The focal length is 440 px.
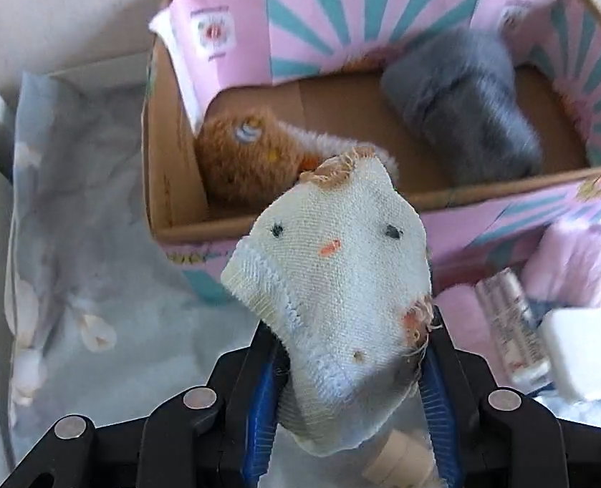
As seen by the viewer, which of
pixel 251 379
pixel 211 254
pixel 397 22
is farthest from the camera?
pixel 397 22

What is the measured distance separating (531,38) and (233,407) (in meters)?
0.380

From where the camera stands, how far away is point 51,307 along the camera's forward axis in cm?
27.3

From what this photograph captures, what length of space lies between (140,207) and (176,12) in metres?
0.138

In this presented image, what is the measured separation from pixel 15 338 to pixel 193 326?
0.129m

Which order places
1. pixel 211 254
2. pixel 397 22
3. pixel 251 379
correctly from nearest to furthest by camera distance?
pixel 251 379
pixel 211 254
pixel 397 22

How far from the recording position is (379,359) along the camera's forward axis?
0.334ft

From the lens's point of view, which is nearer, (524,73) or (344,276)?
(344,276)

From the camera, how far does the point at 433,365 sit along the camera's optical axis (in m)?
0.094

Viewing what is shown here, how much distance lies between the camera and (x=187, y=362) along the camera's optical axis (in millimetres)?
270

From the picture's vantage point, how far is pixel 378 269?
10.7 cm

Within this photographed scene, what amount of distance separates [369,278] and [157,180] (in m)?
0.127

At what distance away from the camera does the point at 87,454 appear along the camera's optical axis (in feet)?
0.221

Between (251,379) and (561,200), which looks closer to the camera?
(251,379)

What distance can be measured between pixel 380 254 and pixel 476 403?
4.5 centimetres

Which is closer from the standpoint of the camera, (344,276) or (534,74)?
(344,276)

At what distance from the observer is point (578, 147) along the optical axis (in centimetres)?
30.8

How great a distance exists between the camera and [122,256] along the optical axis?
29.4 cm

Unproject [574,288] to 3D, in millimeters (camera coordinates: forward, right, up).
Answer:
(234, 168, -29)

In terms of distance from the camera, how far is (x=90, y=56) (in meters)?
0.278

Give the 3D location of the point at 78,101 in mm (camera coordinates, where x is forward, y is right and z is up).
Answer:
(310, -182, 112)

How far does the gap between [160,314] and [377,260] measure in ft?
0.691

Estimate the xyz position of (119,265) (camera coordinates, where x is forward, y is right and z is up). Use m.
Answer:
(0.291, -0.127, -0.015)
